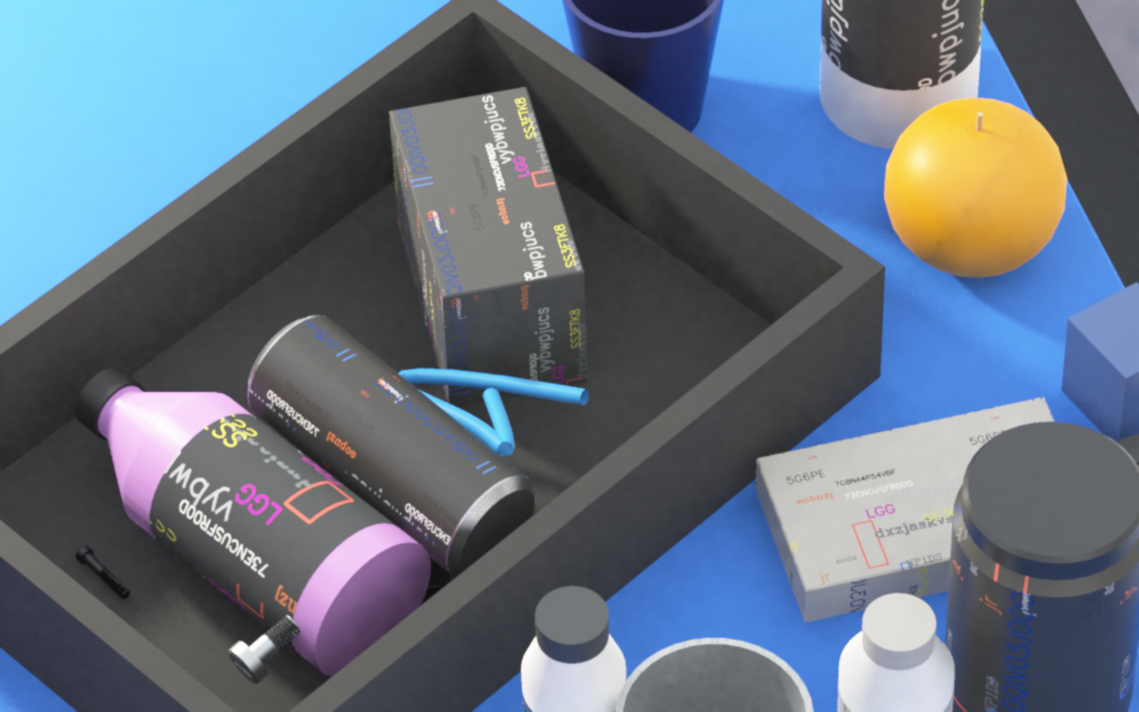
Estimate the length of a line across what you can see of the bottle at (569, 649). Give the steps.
Physical span ≈ 3.7 cm
Edge pixels: (529, 649), (619, 649)
Span in the image = 619 - 529 = 90 px
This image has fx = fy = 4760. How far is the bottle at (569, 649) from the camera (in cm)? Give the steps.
Distance from the camera = focal length · physical span / span in the image = 4760 · 3.7 / 90 = 195.7 cm
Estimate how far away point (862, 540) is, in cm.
207.7
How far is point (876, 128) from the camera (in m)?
2.255
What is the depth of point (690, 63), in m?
2.221
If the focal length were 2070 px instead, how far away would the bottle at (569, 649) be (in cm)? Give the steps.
Distance from the camera = focal length · physical span / span in the image = 2070 · 3.7 / 90 = 85.1 cm
